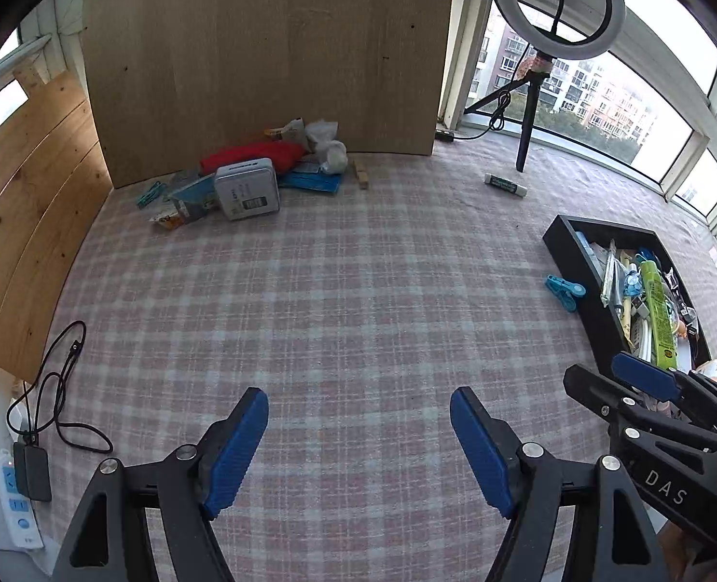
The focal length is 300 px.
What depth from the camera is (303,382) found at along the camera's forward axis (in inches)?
9.20

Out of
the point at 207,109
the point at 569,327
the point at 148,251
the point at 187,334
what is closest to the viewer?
the point at 187,334

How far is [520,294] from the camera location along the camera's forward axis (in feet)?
0.959

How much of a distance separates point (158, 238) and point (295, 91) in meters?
0.262

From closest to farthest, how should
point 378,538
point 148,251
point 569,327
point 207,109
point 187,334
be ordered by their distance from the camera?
point 378,538
point 187,334
point 569,327
point 148,251
point 207,109

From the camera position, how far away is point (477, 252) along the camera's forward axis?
319 mm

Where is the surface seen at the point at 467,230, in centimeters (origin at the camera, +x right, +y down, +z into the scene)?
(13.1, -7.4, 33.6)

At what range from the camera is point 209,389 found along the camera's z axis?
8.78 inches

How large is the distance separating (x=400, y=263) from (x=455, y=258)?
64mm

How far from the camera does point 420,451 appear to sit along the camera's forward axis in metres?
0.207

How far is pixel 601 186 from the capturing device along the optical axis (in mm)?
466

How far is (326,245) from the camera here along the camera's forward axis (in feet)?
1.018

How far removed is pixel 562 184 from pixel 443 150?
242 millimetres

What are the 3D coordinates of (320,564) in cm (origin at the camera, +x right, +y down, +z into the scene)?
(-3.0, 20.7, 15.2)

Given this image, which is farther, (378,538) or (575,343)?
(575,343)

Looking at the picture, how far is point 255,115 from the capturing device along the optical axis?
13.60 inches

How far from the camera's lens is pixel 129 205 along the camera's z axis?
0.346m

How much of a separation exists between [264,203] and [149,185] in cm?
24.7

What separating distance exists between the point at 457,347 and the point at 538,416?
0.352 ft

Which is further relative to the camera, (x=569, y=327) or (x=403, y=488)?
(x=569, y=327)

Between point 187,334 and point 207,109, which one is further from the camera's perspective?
point 207,109

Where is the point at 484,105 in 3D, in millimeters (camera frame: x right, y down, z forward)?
(253, -383, 479)

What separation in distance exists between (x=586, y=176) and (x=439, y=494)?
67.3 cm
